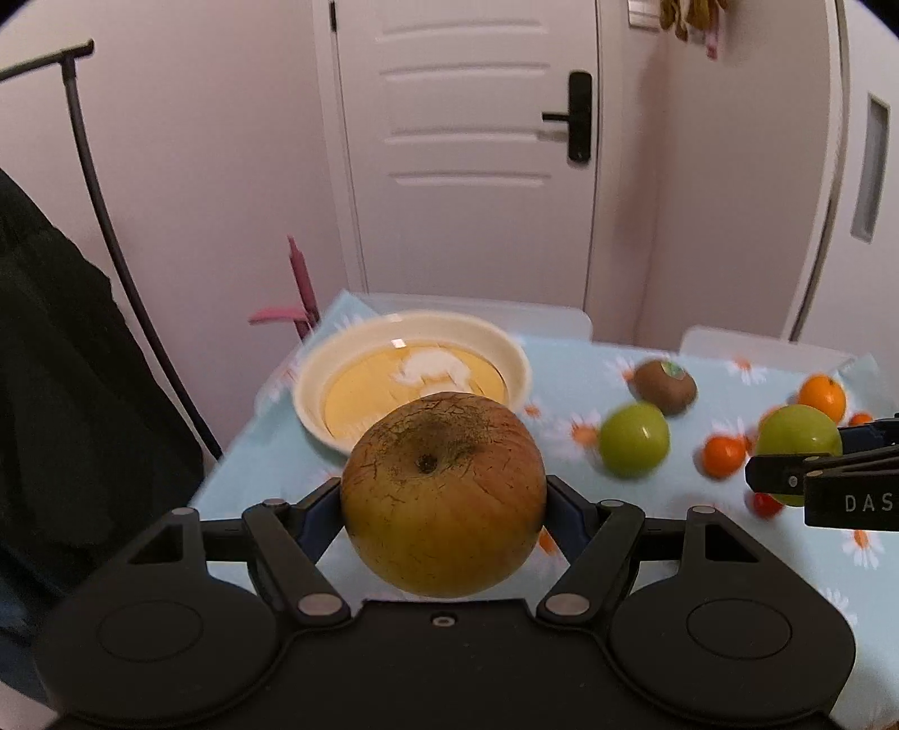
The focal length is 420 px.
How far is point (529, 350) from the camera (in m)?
0.42
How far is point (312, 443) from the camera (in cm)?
33.7
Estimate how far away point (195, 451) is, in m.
0.64
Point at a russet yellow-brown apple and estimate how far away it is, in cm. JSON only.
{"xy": [444, 485], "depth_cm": 11.3}
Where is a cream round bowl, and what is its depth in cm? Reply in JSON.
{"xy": [476, 336], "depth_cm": 41.0}
